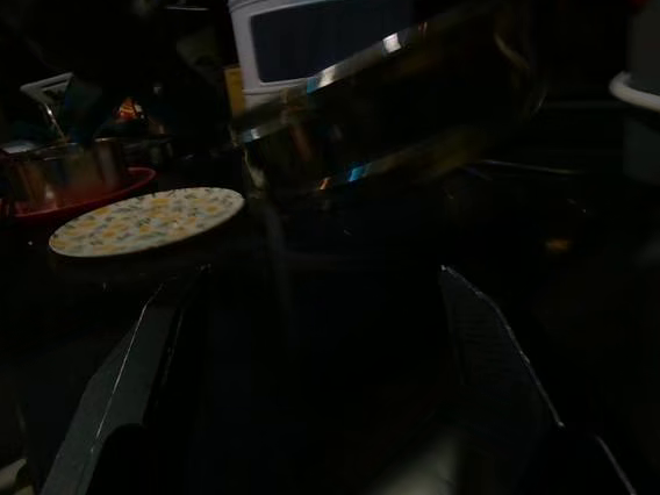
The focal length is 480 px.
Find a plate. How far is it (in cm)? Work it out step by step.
Position in the image: (157, 220)
Edge pixels: (49, 244), (243, 201)
Apparent span = √((243 − 49)² + (244 − 201)²) = 199 px
Real span ≈ 17.2 cm
Distance from the camera = focal length × real span / apparent span = 480 × 17.2 / 199 = 41.5 cm
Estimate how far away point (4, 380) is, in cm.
23.6
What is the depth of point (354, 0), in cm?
47.0
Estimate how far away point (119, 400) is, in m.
0.068
